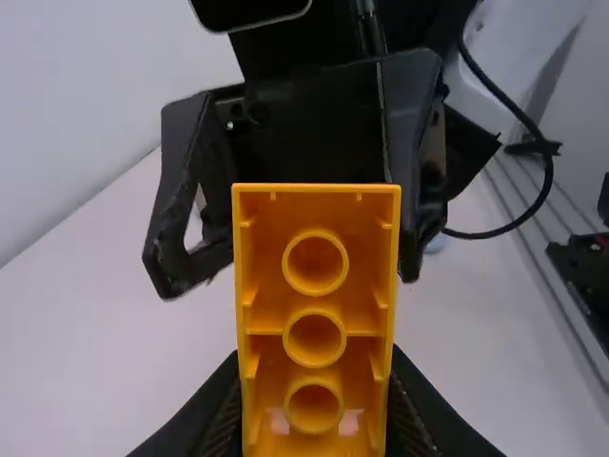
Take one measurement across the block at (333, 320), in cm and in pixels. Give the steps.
True size ≈ 3.3 cm
Opposite edges: (237, 320), (394, 320)
Apparent size = 394 − 237 = 157 px
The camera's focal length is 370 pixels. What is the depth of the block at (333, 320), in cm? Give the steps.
Depth = focal length × true size ÷ apparent size = 370 × 3.3 ÷ 157 = 7.8 cm
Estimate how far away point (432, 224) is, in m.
0.124
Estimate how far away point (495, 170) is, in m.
0.764
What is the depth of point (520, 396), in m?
0.355
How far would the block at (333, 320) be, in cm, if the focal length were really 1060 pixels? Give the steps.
Depth = focal length × true size ÷ apparent size = 1060 × 3.3 ÷ 157 = 22.3 cm
